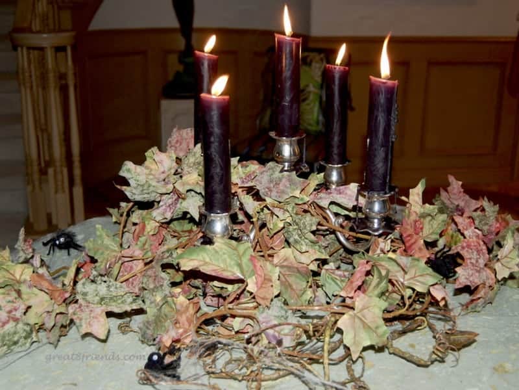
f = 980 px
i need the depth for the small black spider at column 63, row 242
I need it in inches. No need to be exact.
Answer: 59 in.
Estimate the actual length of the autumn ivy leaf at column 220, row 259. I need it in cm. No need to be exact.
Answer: 9 cm.
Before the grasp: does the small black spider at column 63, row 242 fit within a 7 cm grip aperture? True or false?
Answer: True.
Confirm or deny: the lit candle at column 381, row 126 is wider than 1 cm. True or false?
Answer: True.
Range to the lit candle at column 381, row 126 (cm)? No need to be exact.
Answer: 121 cm.
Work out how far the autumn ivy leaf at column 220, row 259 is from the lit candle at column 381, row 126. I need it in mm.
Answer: 259 mm.
